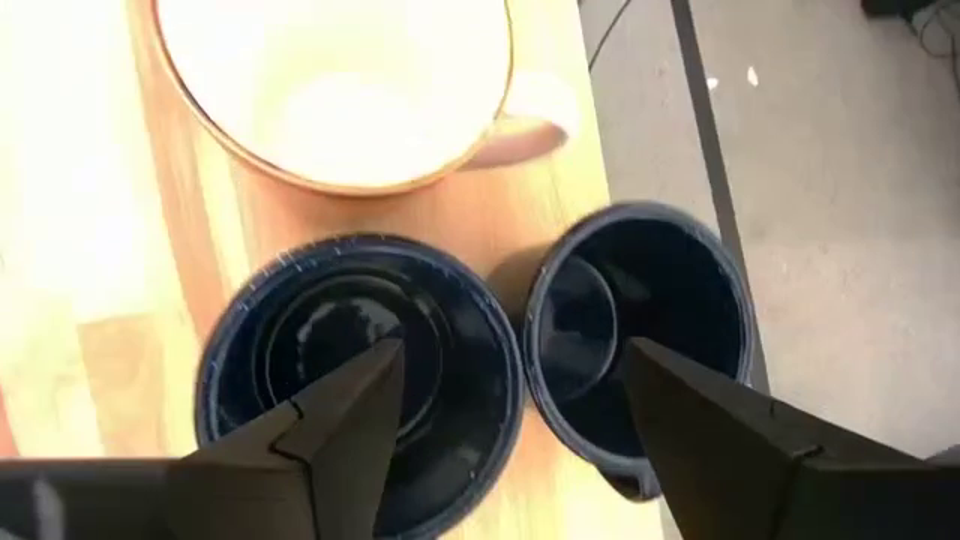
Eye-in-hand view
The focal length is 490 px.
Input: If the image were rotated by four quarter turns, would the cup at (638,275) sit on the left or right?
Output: right
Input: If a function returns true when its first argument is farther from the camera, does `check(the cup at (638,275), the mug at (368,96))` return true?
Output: yes
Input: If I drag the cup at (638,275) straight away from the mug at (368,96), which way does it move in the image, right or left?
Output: right
